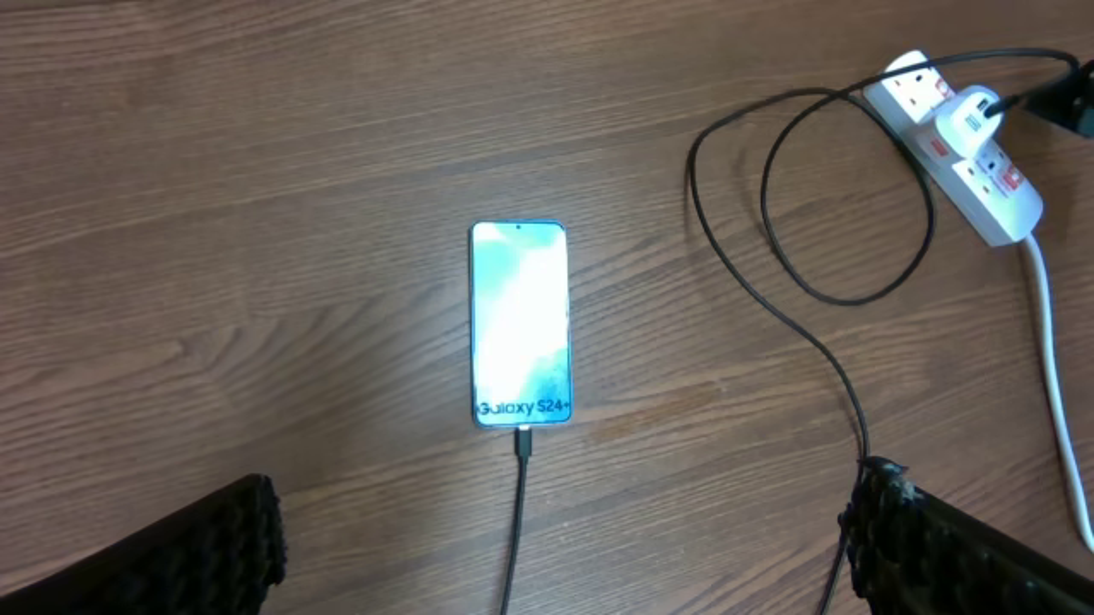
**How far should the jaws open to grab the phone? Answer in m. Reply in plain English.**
A grasp on the phone requires a jaw opening of about 0.075 metres.

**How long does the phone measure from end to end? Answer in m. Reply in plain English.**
Based on the photo, the length of the phone is estimated at 0.158 metres.

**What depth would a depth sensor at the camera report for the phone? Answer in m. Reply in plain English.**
The camera sees the phone at a depth of 0.424 metres.

